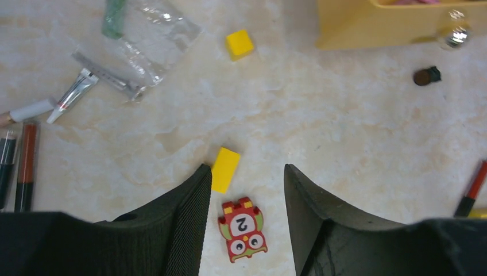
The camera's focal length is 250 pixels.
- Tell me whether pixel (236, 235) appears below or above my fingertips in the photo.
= below
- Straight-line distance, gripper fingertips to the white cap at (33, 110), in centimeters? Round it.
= 26
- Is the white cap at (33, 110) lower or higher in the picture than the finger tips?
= higher
